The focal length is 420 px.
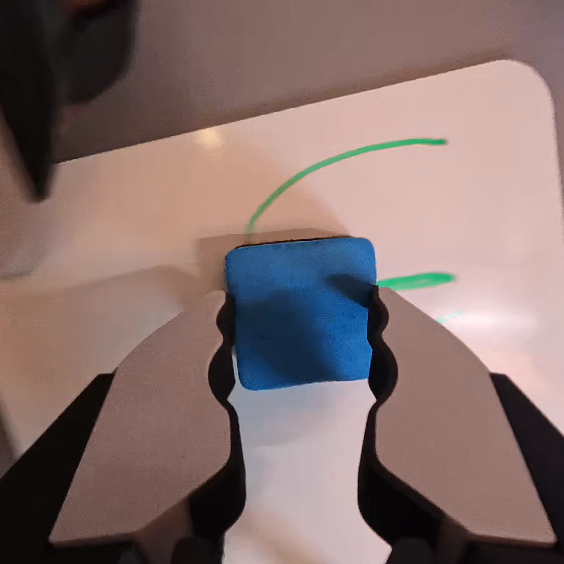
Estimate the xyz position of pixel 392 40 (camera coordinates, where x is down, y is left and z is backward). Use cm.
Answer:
(-8.7, -4.1, -16.2)

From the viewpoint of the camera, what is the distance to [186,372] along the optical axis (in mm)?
92

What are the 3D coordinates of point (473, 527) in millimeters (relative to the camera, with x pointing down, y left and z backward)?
(37, -29, -58)

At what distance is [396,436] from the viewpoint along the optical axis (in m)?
0.074

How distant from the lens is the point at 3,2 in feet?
0.242

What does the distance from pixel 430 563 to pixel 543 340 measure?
0.151 m

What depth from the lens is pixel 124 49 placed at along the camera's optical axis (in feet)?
0.387

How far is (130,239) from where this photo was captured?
16.0 cm

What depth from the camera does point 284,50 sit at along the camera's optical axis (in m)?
0.160

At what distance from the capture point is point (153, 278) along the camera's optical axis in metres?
0.162

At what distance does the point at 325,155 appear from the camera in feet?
0.532

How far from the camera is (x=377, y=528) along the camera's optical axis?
0.233 ft

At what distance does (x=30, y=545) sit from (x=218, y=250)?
115mm

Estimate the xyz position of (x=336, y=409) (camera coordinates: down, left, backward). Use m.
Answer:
(0.054, -0.023, -0.169)
